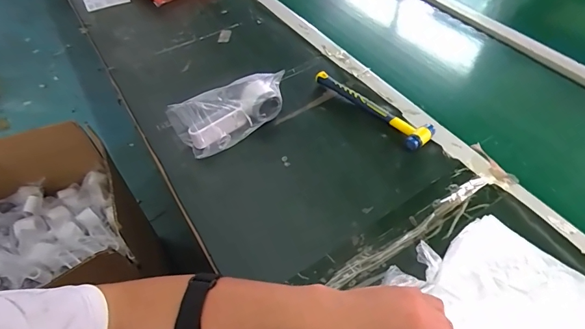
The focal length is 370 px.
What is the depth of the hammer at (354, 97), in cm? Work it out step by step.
Edges: (315, 77), (432, 136)
Physical size parallel to the image plane ≈ 23.7 cm
Size in the image = sqrt((432 - 315)^2 + (136 - 77)^2) = 131 px
Distance from the camera = focal length * physical size / size in the image = 370 * 23.7 / 131 = 66.9 cm
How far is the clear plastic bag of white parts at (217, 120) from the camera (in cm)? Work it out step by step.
Edges: (167, 117), (285, 72)
Physical size parallel to the image plane ≈ 22.0 cm
Size in the image = sqrt((285 - 167)^2 + (117 - 72)^2) = 126 px
Distance from the camera = focal length * physical size / size in the image = 370 * 22.0 / 126 = 64.6 cm
